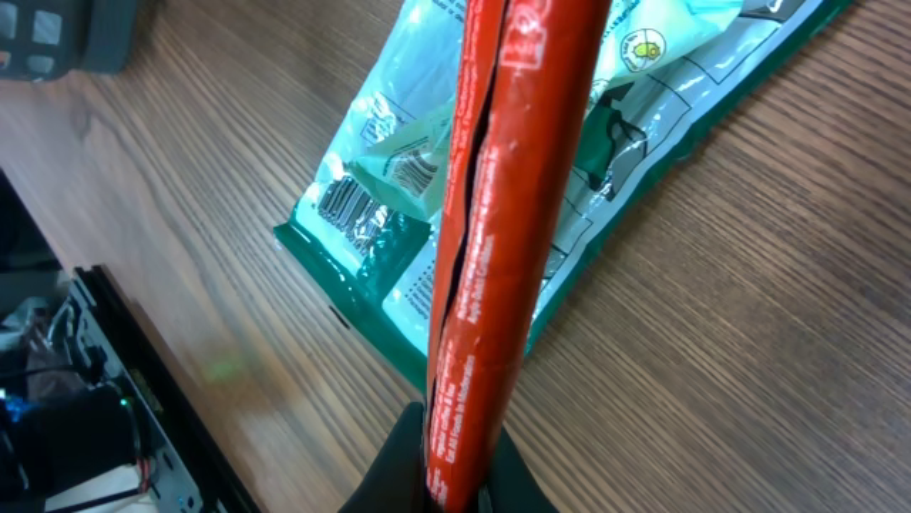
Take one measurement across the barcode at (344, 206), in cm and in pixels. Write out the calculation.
Real size ~ 3.4 cm
Endpoints: (326, 191), (378, 234)
Size in pixels = sqrt((378 - 326)**2 + (234 - 191)**2) = 67 px
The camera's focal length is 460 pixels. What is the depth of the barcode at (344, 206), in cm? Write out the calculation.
Distance from the camera = focal length * real size / size in pixels = 460 * 3.4 / 67 = 23.3 cm
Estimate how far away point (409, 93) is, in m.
0.196
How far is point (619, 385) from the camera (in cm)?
17.9
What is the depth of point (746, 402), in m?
0.157
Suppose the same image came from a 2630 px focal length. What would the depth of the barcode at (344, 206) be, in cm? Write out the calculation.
Distance from the camera = focal length * real size / size in pixels = 2630 * 3.4 / 67 = 133.5 cm
